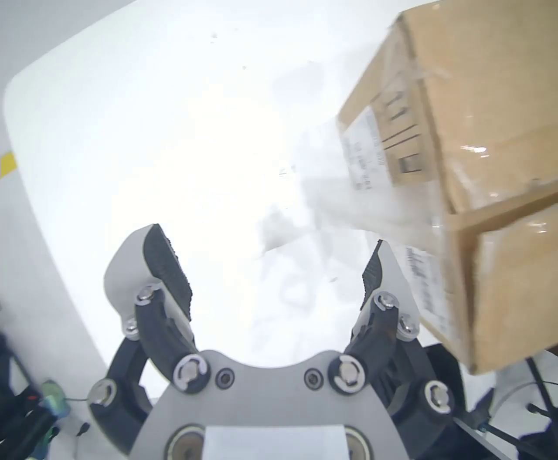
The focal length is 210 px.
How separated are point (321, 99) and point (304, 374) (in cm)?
29.2

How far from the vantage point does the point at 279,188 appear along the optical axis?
28.1 cm

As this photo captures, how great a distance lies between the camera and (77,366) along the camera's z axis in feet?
3.62

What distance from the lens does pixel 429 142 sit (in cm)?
11.6

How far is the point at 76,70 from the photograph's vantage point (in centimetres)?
26.8

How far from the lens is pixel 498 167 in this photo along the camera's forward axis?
4.30 inches

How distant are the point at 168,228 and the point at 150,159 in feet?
0.33

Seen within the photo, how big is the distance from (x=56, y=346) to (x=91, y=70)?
5.130ft

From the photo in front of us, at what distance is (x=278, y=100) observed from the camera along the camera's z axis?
0.854 ft

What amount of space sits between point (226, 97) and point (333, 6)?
17.0 centimetres

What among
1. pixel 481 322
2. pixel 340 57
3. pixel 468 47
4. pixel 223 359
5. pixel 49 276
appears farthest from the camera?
pixel 49 276

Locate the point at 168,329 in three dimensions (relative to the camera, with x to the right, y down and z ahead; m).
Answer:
(-0.037, 0.035, 0.073)

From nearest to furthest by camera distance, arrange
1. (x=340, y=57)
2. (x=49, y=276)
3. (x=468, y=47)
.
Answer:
(x=468, y=47), (x=340, y=57), (x=49, y=276)

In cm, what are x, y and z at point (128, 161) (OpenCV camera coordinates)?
(-20.3, -9.9, 28.7)

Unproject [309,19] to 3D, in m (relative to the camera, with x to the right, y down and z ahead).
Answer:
(0.046, -0.261, 0.239)

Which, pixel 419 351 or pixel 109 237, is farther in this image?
pixel 109 237

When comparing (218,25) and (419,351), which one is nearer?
(419,351)

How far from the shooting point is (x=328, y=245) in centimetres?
29.2

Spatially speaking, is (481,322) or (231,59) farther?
(231,59)

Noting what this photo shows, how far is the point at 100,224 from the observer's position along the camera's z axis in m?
0.31

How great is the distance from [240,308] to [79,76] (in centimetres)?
41.0

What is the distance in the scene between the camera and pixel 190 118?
271 mm

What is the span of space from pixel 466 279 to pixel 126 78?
1.388 feet
